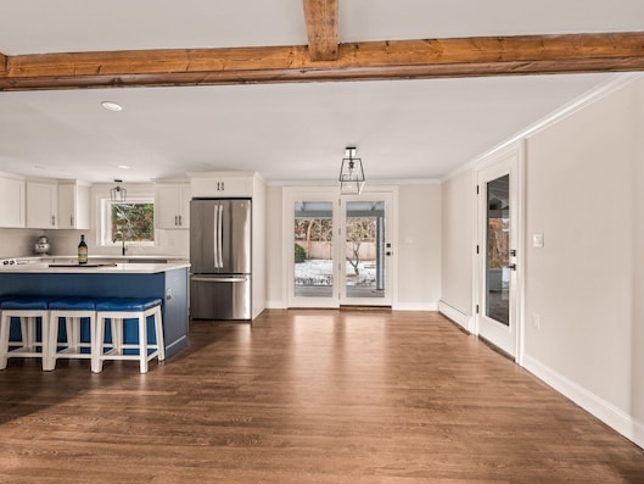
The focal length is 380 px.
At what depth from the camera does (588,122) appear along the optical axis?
2.74 metres

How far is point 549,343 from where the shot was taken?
10.6 feet

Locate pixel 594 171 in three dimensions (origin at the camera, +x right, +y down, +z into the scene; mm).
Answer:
(1856, -480, 2664)

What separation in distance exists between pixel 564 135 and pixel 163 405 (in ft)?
11.9

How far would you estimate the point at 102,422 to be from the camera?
7.98ft

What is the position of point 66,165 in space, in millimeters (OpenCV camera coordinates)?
(-3503, -1048, 5145)

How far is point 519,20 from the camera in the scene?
1887mm

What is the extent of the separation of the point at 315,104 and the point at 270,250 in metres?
3.93

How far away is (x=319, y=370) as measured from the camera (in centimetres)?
346

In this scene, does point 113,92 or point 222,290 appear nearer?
point 113,92

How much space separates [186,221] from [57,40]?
449cm

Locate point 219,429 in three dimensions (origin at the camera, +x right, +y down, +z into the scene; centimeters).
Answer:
(-64, 117, 236)

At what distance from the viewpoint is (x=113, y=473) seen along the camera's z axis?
1.91m

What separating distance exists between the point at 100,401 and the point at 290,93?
2.62m

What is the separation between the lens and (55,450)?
2.11 meters

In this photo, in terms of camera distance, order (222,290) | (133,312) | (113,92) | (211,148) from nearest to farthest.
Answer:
1. (113,92)
2. (133,312)
3. (211,148)
4. (222,290)

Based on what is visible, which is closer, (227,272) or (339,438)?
(339,438)

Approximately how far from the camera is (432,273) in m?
6.46

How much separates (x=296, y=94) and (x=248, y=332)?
320cm

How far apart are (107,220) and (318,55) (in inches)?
243

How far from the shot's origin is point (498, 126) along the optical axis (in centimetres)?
348

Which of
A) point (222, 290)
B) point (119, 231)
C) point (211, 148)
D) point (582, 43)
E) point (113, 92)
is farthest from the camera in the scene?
point (119, 231)

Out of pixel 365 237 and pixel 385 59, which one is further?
pixel 365 237
